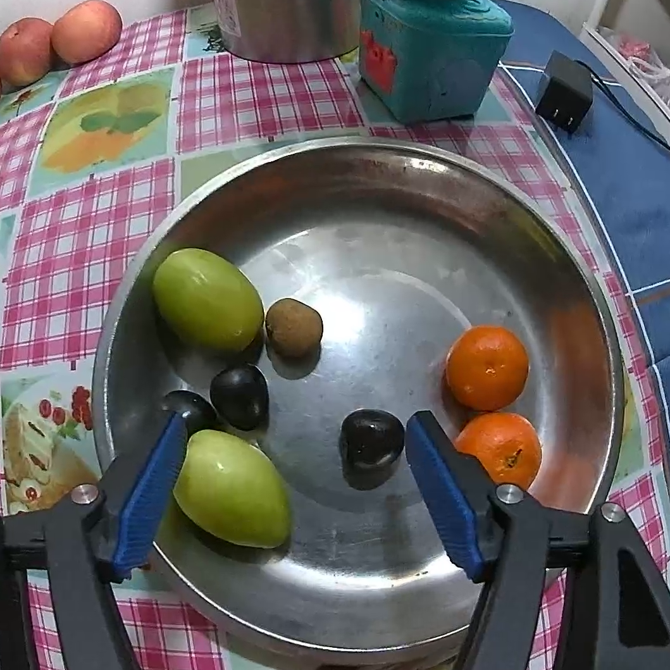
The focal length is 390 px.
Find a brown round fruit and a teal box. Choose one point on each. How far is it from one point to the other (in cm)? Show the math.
Brown round fruit: at (293, 322), depth ≈ 15.9 cm
Teal box: at (429, 54), depth ≈ 16.9 cm
Difference in the image plane ≈ 16.6 cm
Depth difference = 16.9 - 15.9 = 1.0 cm
Straight-line distance = √(difference in the image plane² + depth difference²) = √(16.6² + 1.0²) = 16.6 cm
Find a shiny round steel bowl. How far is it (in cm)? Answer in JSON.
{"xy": [409, 245], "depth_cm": 19.2}
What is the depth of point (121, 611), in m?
0.136
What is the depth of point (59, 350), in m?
0.186
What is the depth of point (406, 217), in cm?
19.3
